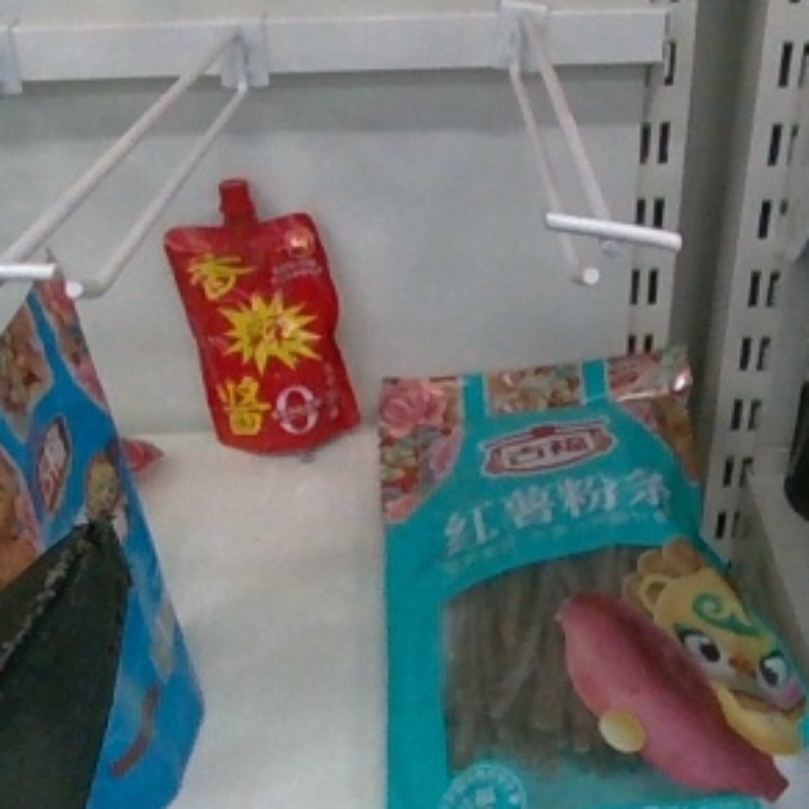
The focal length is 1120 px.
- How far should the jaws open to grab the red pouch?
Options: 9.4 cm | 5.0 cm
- 9.4 cm
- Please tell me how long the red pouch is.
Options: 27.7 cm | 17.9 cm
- 17.9 cm
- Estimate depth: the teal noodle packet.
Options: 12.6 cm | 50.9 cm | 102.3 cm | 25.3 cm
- 50.9 cm
